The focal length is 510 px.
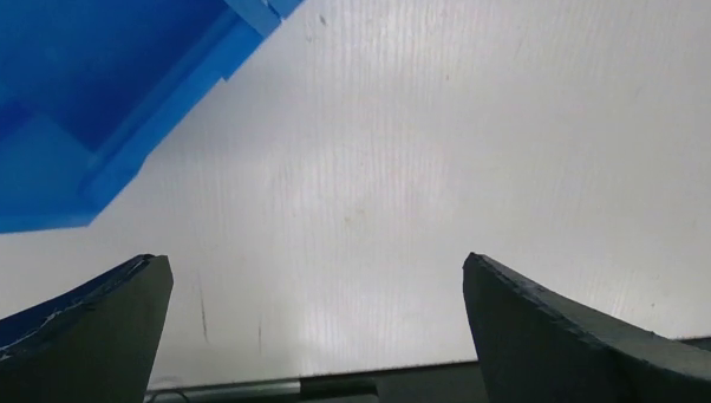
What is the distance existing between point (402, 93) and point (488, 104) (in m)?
0.06

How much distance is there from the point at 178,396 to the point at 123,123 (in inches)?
8.63

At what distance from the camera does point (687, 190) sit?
0.40 metres

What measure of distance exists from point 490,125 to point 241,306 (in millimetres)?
214

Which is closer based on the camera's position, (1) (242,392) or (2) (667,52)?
(2) (667,52)

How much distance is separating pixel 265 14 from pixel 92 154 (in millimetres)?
147

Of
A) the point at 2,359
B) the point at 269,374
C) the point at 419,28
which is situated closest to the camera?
the point at 2,359

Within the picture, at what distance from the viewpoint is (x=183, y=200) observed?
326 millimetres

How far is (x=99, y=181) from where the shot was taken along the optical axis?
0.26 meters

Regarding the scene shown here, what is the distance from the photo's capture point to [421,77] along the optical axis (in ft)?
1.06

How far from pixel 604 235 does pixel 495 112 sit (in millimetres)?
143

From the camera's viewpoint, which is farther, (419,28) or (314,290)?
(314,290)

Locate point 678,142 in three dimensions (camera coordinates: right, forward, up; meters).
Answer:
(0.232, 0.383, 0.043)

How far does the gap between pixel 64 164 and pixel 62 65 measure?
0.189ft

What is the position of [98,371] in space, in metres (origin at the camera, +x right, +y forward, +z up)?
(-0.052, 0.099, -0.034)

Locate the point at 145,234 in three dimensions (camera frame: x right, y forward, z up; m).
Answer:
(-0.139, 0.330, -0.022)

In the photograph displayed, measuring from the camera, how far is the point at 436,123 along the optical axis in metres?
0.34

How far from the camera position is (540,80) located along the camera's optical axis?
0.34m

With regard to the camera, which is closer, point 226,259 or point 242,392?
point 226,259

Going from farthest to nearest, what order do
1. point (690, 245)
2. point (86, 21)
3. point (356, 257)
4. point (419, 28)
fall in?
point (690, 245) > point (356, 257) > point (419, 28) > point (86, 21)

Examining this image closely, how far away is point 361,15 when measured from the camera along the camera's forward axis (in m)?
0.30

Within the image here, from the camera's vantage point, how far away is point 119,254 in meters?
0.33

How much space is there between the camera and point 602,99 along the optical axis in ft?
1.17
